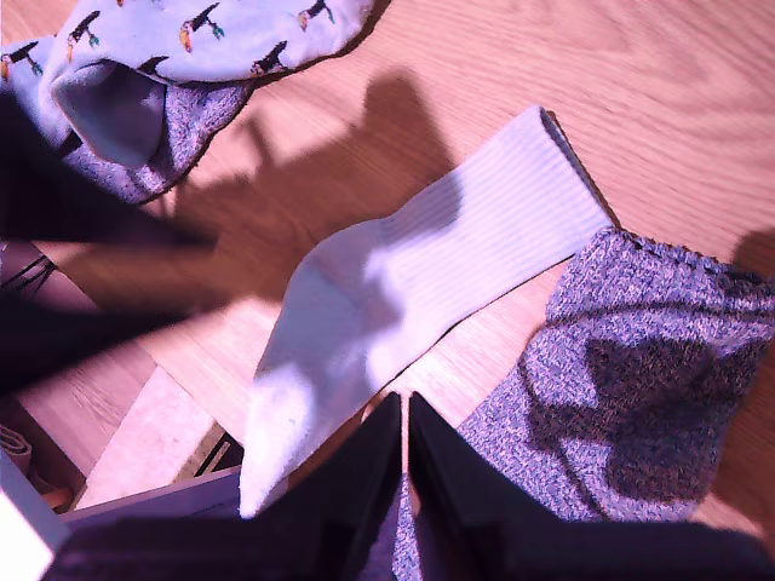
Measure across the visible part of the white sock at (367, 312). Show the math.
Physical size ≈ 19.9 cm
Edge pixels: (249, 409), (570, 149)
Apparent size = √((570 − 249)² + (409 − 149)²) = 413 px
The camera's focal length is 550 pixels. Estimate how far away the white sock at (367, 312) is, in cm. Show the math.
Depth = focal length × physical size ÷ apparent size = 550 × 19.9 ÷ 413 = 26.5 cm
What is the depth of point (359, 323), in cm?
28.0
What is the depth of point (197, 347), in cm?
31.9
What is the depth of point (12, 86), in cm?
34.5
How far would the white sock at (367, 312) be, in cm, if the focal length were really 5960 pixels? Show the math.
Depth = focal length × physical size ÷ apparent size = 5960 × 19.9 ÷ 413 = 287.2 cm
